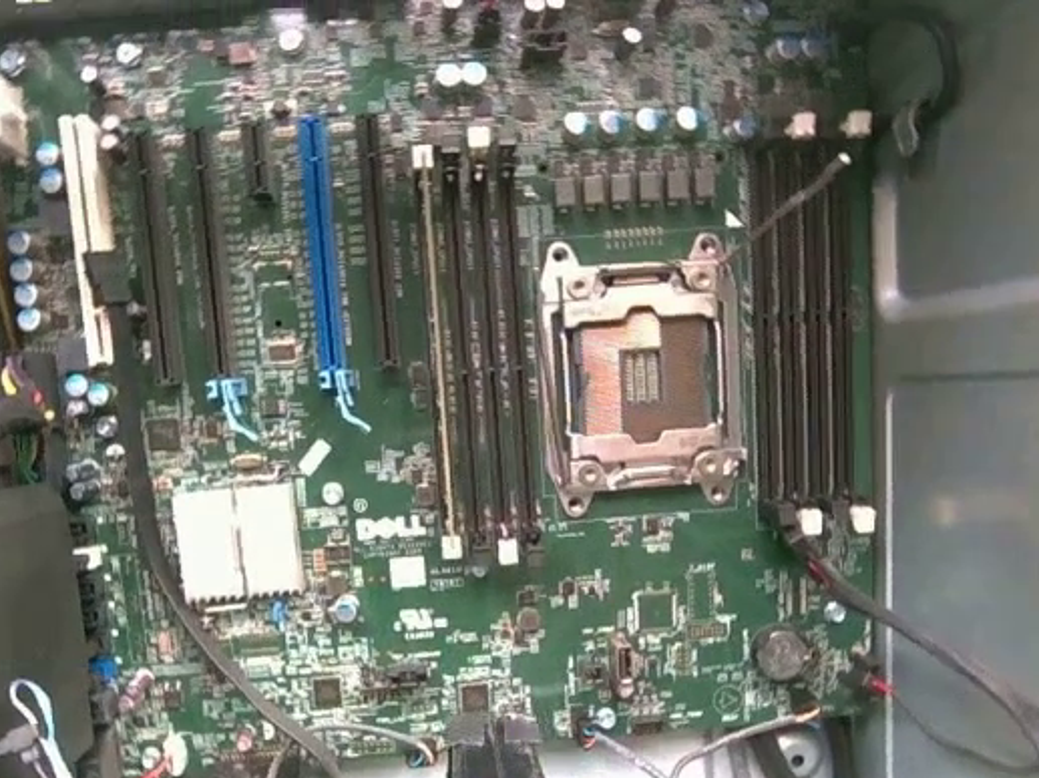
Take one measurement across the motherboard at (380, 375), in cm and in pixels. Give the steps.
True span ≈ 30.7 cm
Endpoints: (64, 399), (868, 340)
Span in the image = √((868 − 64)² + (399 − 340)²) = 806 px
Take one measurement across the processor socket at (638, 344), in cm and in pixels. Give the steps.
True span ≈ 8.4 cm
Endpoints: (634, 264), (646, 486)
Span in the image = √((646 − 634)² + (486 − 264)²) = 222 px
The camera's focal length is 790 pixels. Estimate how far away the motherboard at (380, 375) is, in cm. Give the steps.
Depth = focal length × true span ÷ span in the image = 790 × 30.7 ÷ 806 = 30.1 cm
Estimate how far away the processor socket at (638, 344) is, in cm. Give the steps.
Depth = focal length × true span ÷ span in the image = 790 × 8.4 ÷ 222 = 29.9 cm
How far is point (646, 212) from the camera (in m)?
0.296
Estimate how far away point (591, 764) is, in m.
0.335
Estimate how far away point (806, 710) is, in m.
0.314
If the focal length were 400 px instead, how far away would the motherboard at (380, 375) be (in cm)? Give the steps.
Depth = focal length × true span ÷ span in the image = 400 × 30.7 ÷ 806 = 15.2 cm
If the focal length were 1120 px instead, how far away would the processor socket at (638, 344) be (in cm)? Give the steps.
Depth = focal length × true span ÷ span in the image = 1120 × 8.4 ÷ 222 = 42.4 cm
